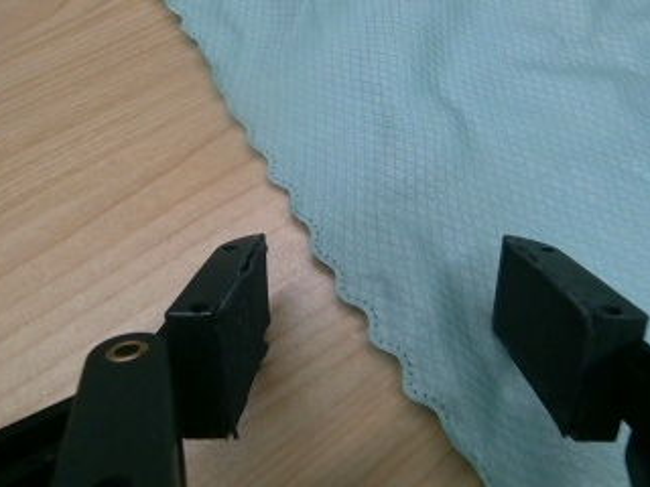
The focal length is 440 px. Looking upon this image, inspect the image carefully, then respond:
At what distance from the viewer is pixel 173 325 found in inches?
2.56

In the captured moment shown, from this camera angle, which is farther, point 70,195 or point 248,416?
point 70,195

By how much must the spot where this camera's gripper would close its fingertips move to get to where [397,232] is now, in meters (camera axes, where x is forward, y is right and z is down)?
(0.005, 0.005, -0.009)

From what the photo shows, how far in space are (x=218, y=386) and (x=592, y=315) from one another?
0.187ft

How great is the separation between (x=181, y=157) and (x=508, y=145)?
3.82 inches

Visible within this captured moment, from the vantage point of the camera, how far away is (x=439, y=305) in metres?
0.107

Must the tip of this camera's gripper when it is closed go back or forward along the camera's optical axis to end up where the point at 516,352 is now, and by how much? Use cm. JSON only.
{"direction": "back", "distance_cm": 3.0}

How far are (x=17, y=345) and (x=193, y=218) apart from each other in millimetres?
52

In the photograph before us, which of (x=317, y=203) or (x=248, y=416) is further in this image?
(x=317, y=203)

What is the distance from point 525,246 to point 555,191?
0.048 meters

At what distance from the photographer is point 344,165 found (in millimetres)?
127

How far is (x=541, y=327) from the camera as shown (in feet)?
0.245

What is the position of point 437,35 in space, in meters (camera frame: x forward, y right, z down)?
(0.150, 0.039, -0.072)

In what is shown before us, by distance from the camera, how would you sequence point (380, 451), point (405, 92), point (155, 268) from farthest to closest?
point (405, 92) → point (155, 268) → point (380, 451)

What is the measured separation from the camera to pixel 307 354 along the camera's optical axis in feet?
0.340

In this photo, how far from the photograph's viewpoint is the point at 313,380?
10.1 centimetres

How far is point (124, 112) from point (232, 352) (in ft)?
0.336

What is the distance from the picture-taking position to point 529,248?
0.272ft

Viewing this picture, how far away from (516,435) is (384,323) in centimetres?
3.7

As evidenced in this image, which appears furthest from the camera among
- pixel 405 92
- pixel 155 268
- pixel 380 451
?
pixel 405 92

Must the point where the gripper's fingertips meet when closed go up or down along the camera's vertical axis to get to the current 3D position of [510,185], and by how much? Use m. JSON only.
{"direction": "up", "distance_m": 0.023}

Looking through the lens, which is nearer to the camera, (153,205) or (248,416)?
(248,416)

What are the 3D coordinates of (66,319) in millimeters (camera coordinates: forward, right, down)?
(110, -64, 19)

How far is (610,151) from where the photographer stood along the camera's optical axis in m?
0.126

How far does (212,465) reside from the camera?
3.69 inches

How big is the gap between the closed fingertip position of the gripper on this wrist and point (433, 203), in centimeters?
2.5

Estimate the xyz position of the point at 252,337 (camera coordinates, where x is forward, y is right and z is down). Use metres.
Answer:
(0.082, -0.013, 0.017)
